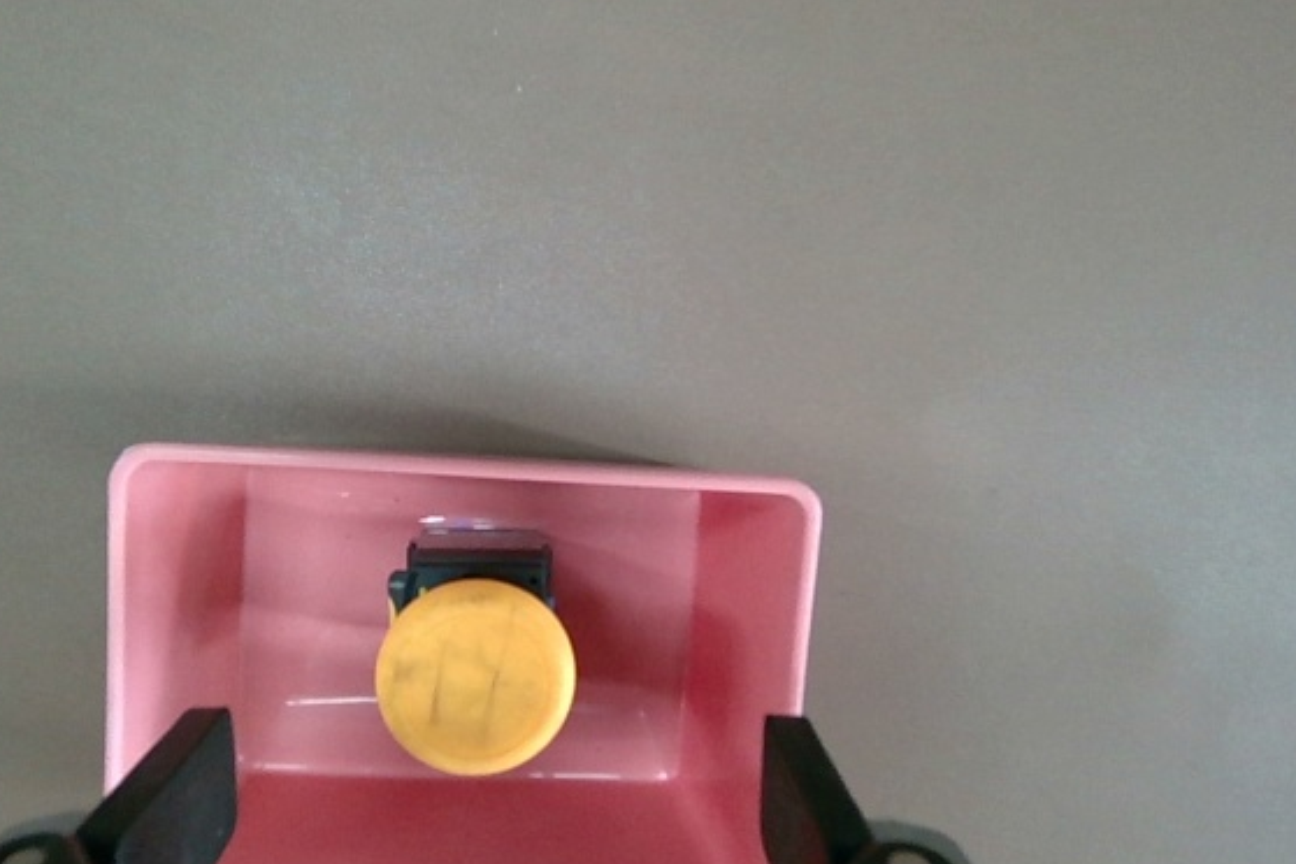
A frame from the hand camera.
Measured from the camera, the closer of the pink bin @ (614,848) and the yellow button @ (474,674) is the yellow button.
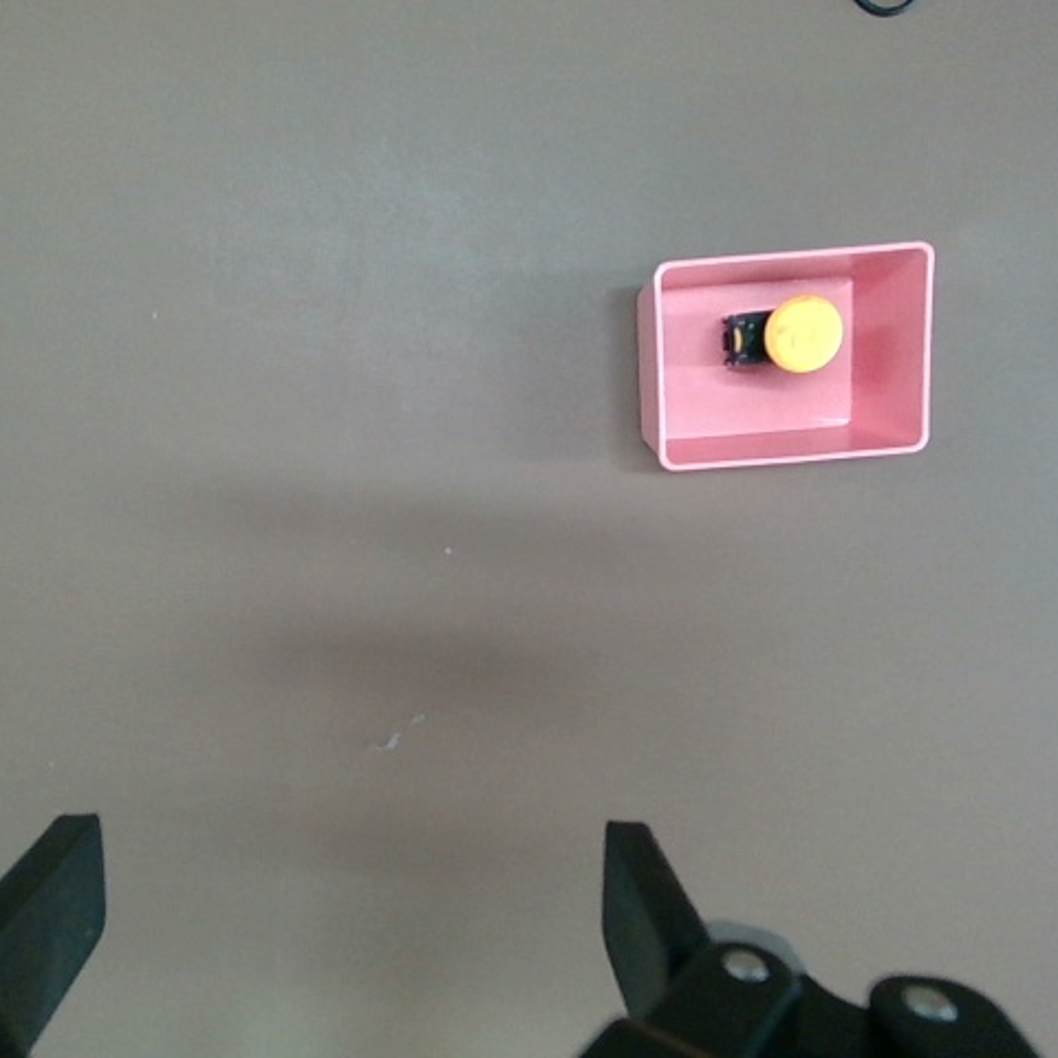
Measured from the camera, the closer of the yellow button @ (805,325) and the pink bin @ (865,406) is the yellow button.
